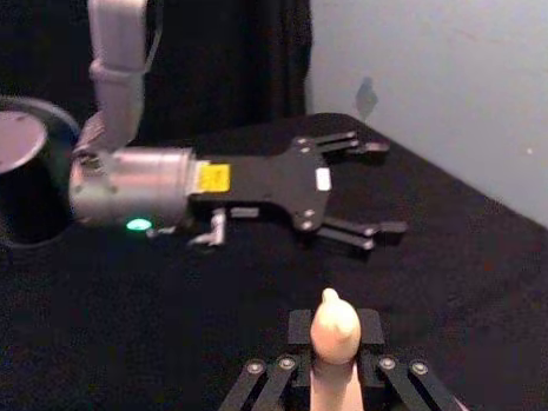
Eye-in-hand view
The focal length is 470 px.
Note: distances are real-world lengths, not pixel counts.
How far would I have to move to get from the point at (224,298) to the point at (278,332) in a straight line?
6.6 cm

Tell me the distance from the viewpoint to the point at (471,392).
32.3 cm

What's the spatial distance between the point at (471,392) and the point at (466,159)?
34.1 cm

